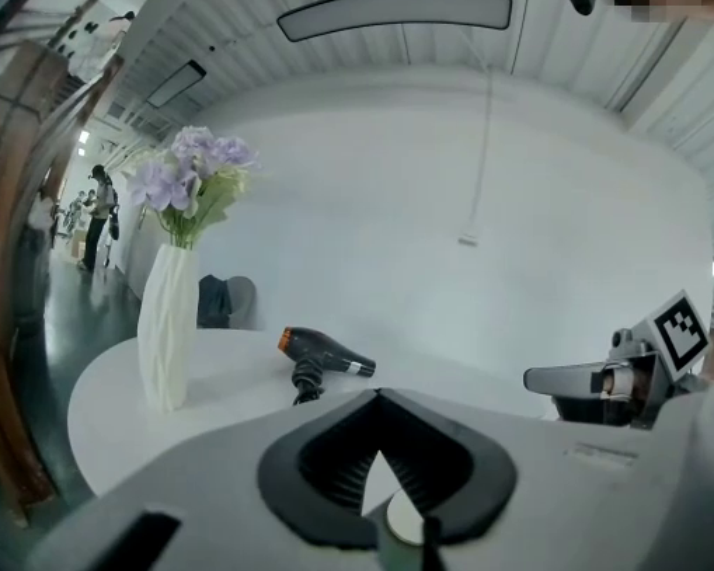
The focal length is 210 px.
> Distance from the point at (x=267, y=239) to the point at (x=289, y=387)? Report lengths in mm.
about 1110 millimeters
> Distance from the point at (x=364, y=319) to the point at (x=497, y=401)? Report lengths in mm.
about 675 millimeters
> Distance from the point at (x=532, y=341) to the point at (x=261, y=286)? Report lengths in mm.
about 1479 millimeters
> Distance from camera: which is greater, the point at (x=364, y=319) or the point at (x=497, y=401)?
the point at (x=364, y=319)
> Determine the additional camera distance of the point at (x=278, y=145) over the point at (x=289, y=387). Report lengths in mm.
about 969 millimeters
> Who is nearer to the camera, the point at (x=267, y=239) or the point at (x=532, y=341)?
the point at (x=532, y=341)
